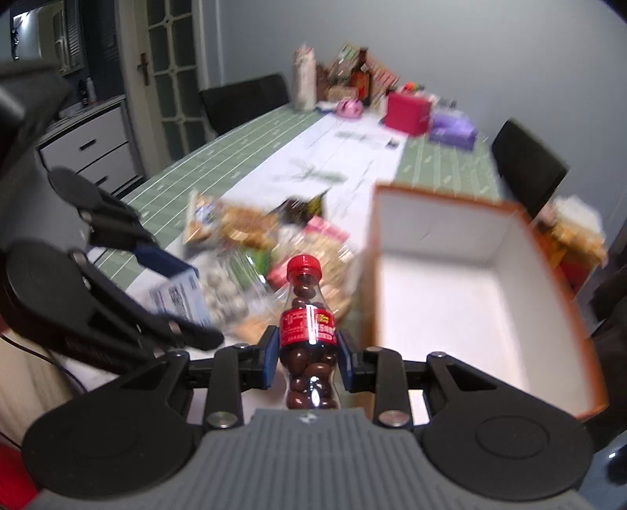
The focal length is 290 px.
How far does the surface at column 545, row 306 lie from the point of view of this shot? (Unit: metres) Number only. Answer: 0.246
camera to the surface at column 508, row 172 longer than camera to the surface at column 212, row 39? Yes or no? Answer: no
How far is the surface at column 545, row 306 from the surface at column 388, row 46? (Unit: metres) Number only. Answer: 1.096
For the log: distance between the surface at column 469, row 357 and the surface at column 443, row 289? (Unit: metres) Number only. Answer: 0.107
Which is nearer to us in this shot, the surface at column 443, row 289 or the surface at column 388, row 46? Answer: surface at column 443, row 289
